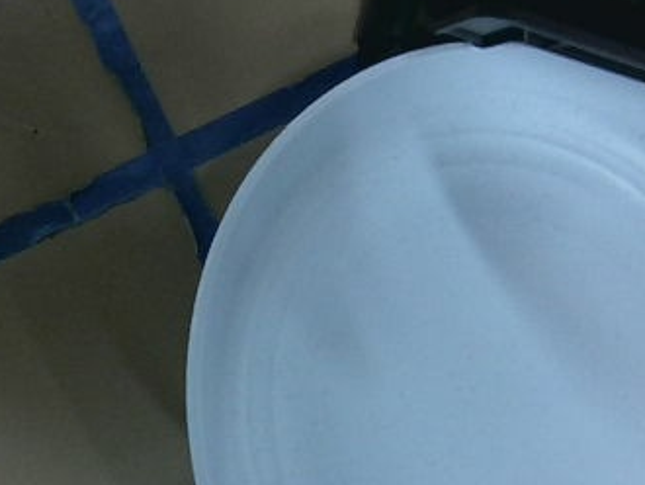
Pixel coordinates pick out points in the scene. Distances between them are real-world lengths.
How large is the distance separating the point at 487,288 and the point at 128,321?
0.102m

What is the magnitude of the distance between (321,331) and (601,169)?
0.301 feet

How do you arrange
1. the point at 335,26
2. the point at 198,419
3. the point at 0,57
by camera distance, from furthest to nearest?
the point at 335,26, the point at 0,57, the point at 198,419

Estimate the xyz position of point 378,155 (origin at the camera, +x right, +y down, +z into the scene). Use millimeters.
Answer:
(15, -23, 244)

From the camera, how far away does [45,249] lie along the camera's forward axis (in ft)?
0.795

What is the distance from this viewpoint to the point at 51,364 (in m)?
0.243

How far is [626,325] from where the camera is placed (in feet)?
0.883

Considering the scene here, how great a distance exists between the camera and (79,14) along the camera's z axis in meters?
0.243

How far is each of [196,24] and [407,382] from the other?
115 mm

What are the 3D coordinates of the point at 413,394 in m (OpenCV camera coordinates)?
(0.025, 0.042, 0.251)

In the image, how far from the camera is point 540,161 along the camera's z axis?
25.8 cm

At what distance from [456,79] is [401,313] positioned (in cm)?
6.5

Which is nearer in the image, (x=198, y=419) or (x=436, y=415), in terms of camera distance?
(x=198, y=419)

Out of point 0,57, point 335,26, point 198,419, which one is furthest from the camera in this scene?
point 335,26

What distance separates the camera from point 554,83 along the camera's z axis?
0.247 m

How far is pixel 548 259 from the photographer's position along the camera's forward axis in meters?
0.264

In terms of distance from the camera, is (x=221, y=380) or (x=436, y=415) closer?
(x=221, y=380)

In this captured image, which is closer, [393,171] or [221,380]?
[221,380]

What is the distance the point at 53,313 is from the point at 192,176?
0.054 metres

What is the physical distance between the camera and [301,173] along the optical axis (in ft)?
0.760

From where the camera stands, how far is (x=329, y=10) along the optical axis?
261 millimetres

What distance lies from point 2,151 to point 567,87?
152 millimetres

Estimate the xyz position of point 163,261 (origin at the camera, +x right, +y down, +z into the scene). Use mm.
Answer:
(-44, 5, 249)
